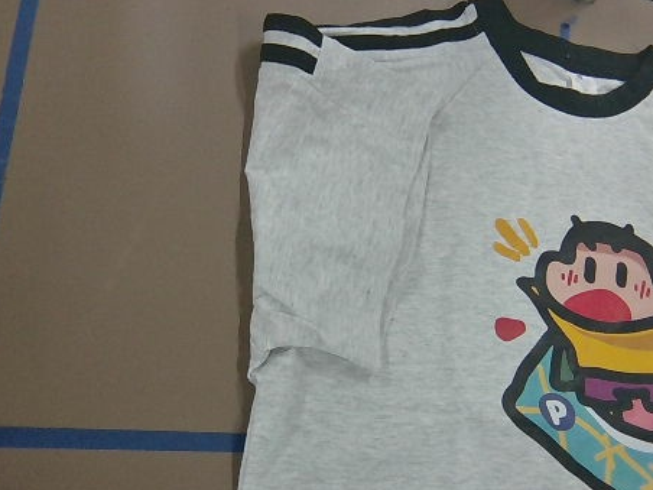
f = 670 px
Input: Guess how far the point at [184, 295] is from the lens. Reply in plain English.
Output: Around 15 inches.
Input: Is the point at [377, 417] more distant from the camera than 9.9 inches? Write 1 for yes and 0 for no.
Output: 1
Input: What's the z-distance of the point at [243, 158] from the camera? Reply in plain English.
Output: It's about 17 inches away.
